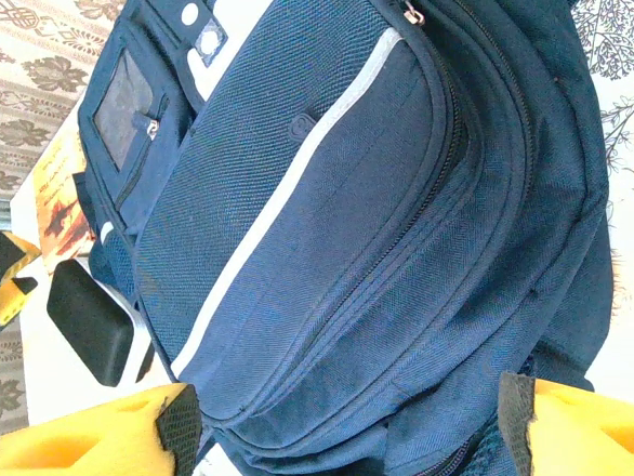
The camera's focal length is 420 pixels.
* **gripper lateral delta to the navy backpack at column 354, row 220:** right: 0.3cm
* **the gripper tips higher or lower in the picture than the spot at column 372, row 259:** lower
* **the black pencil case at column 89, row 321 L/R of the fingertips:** left
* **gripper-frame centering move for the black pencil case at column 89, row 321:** left: 24.4cm, down: 16.8cm
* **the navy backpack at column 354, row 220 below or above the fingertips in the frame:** above
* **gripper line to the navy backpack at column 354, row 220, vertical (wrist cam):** up: 0.8cm
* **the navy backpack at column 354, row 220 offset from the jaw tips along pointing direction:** 8.6cm
